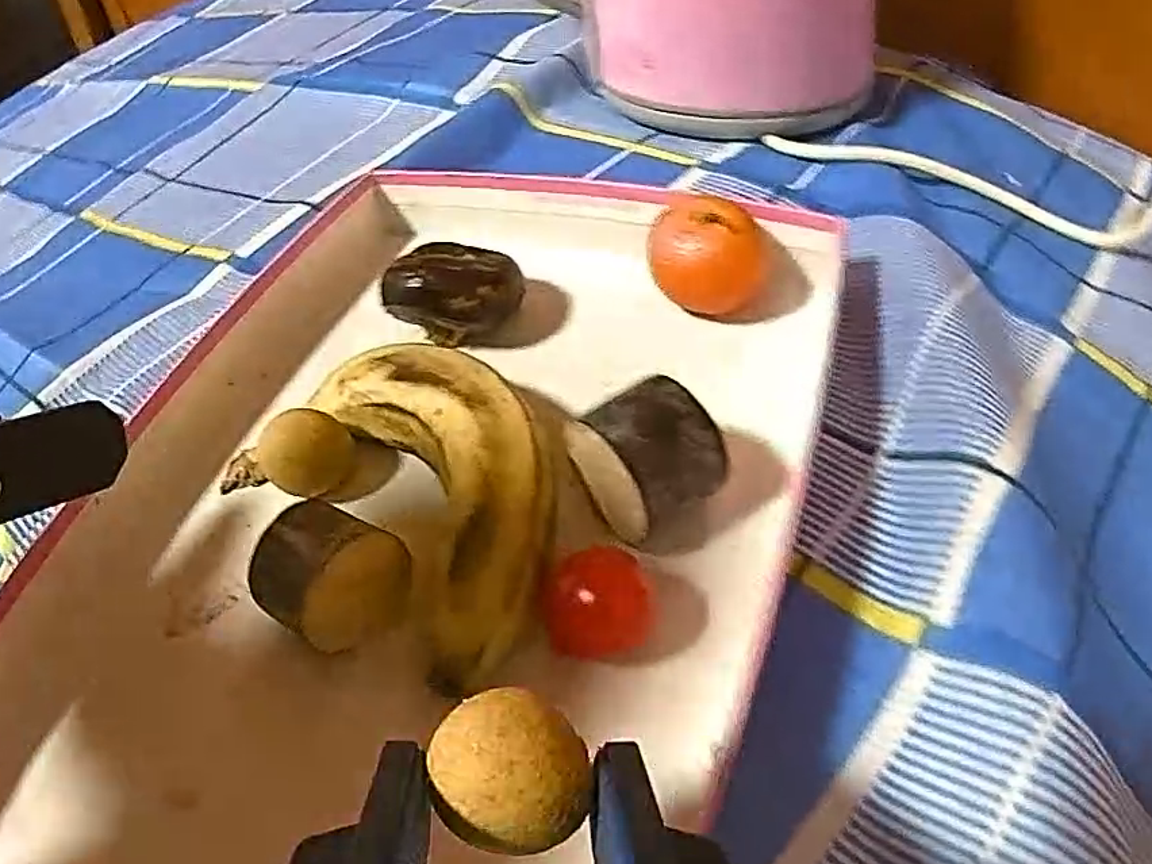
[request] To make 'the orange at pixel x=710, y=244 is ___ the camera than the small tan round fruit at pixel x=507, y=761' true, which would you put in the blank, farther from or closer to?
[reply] Farther from
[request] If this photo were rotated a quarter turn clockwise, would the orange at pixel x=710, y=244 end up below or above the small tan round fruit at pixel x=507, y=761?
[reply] Below
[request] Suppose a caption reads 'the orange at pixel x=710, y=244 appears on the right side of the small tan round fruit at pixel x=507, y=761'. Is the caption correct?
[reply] Yes
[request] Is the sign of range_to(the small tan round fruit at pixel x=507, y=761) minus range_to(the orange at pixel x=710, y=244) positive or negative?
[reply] Negative
